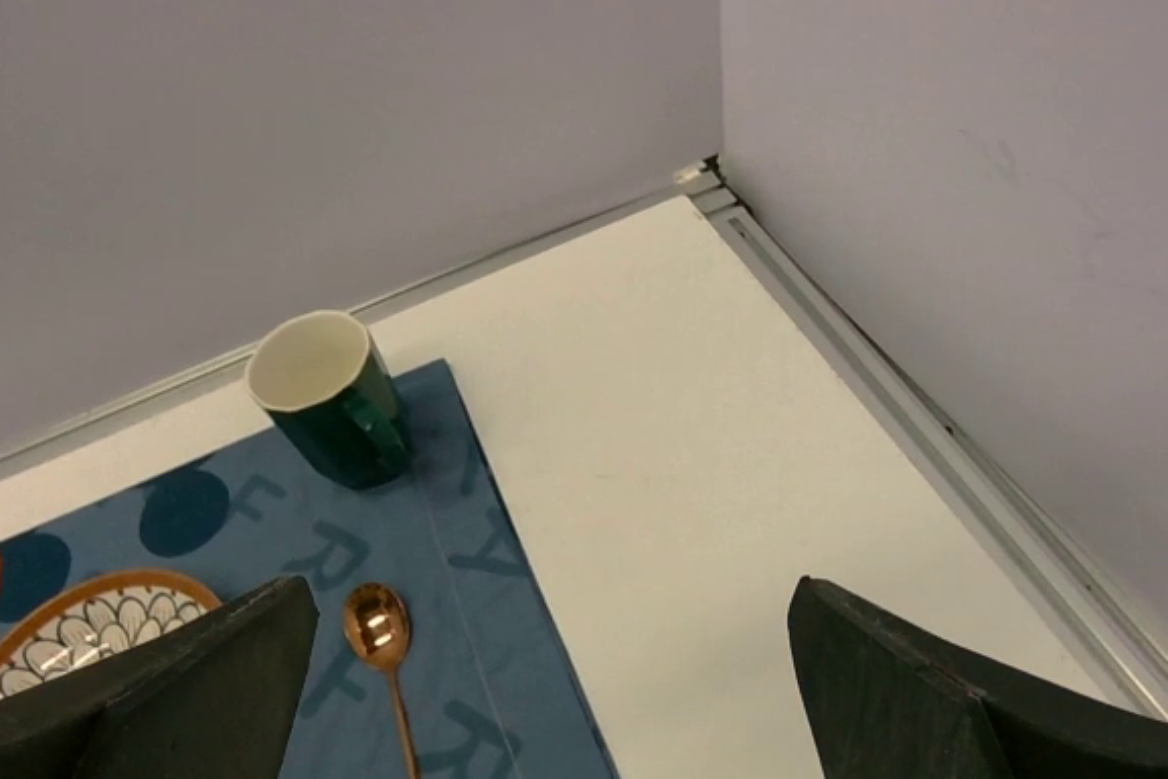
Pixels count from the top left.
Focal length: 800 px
In a 1x2 grid whose cells are indexed by increasing x, which cell contains the plate seen at (110, 616), column 0 or column 1? Format: JSON
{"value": "column 0"}
After the wrist spins the camera 180 degrees about its viewing axis, where does the plate seen at (110, 616) appear, right or left? Format: JSON
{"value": "right"}
Suppose the spoon seen at (375, 618) gets bumped leftward in the photo. Does that move it toward the centre? Format: JSON
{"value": "no"}
